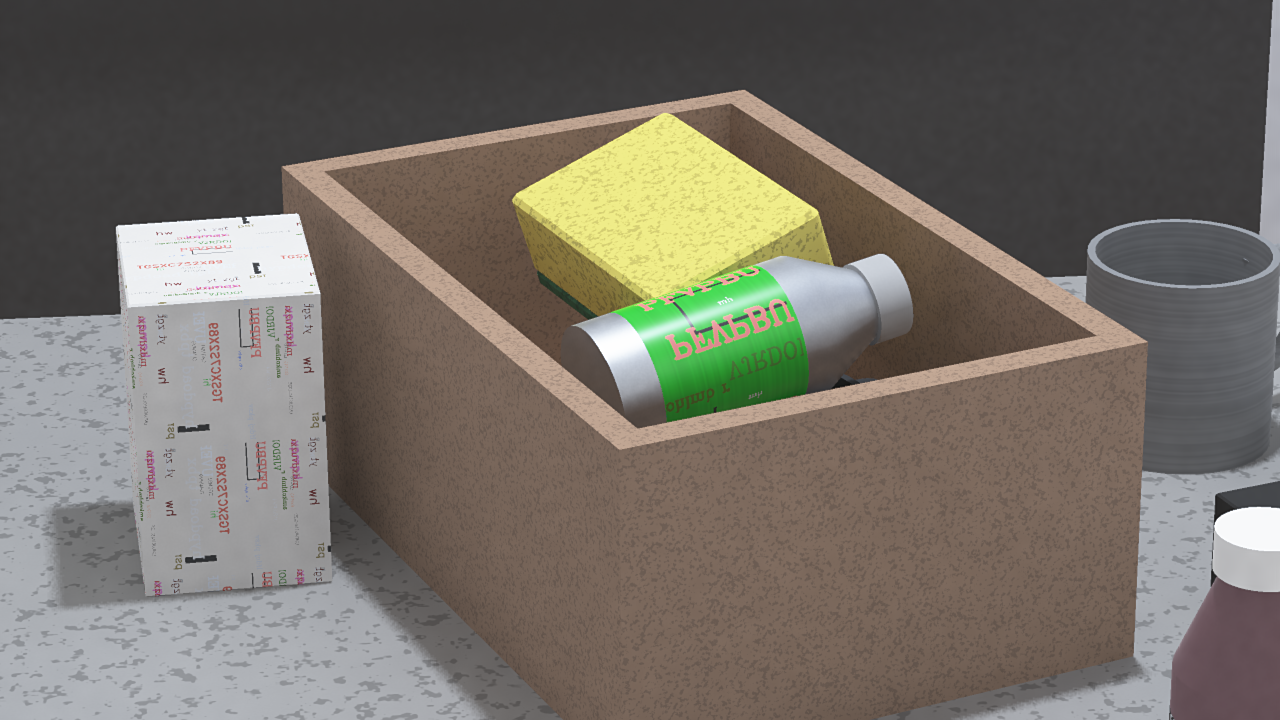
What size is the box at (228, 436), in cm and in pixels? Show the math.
Physical size ≈ 13.8 cm
Endpoints: (215, 219), (238, 589)
Size in pixels = sqrt((238 - 215)^2 + (589 - 219)^2) = 371 px
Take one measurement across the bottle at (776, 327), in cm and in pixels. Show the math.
Physical size ≈ 12.4 cm
Endpoints: (568, 370), (911, 301)
Size in pixels = sqrt((911 - 568)^2 + (370 - 301)^2) = 350 px
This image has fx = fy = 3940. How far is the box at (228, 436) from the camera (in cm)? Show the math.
Distance from the camera = focal length * physical size / size in pixels = 3940 * 13.8 / 371 = 146.6 cm
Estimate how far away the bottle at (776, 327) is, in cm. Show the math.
Distance from the camera = focal length * physical size / size in pixels = 3940 * 12.4 / 350 = 139.6 cm
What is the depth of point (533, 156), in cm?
154.6
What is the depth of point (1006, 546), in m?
1.348
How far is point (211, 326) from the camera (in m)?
1.403
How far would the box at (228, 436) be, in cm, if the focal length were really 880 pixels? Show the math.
Distance from the camera = focal length * physical size / size in pixels = 880 * 13.8 / 371 = 32.7 cm
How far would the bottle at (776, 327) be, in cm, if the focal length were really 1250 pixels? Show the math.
Distance from the camera = focal length * physical size / size in pixels = 1250 * 12.4 / 350 = 44.3 cm
